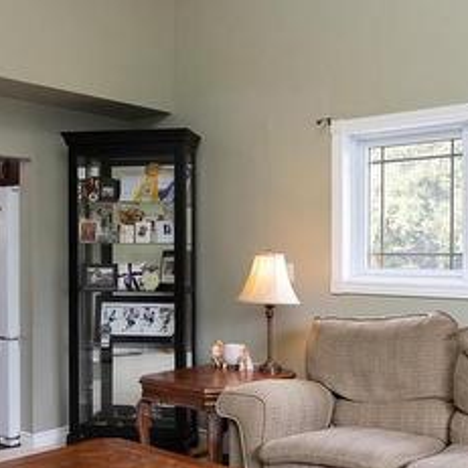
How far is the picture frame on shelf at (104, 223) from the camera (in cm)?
458.2
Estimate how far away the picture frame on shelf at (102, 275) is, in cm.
460.2
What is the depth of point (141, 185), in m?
4.535
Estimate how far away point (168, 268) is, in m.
4.531
